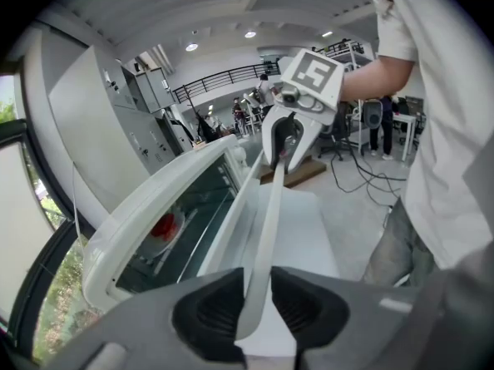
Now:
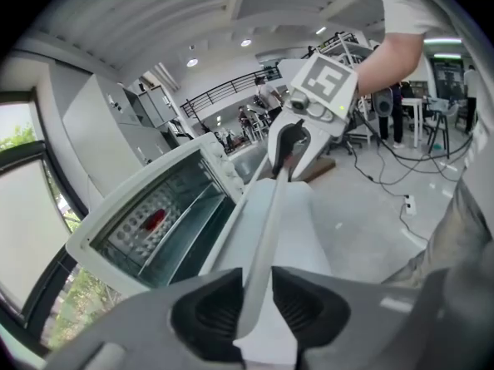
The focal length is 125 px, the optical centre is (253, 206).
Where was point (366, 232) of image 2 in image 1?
[352, 236]
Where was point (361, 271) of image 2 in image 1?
[346, 271]
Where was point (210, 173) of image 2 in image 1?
[230, 178]
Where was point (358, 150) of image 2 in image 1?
[349, 157]
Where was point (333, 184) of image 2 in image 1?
[323, 187]
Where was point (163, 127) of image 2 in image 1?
[158, 113]
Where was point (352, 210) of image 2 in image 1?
[340, 215]
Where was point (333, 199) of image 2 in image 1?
[323, 203]
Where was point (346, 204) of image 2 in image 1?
[335, 208]
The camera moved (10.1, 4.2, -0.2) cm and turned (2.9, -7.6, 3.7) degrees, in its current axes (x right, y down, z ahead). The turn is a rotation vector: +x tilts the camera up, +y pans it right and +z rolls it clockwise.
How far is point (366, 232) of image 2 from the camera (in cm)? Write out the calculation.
Match in image 1: (352, 236)
Lens distortion: too large to triangulate
Depth ≈ 76.8 cm
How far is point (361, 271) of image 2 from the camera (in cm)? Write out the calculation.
Match in image 1: (346, 271)
Lens distortion: too large to triangulate
Depth ≈ 61.3 cm
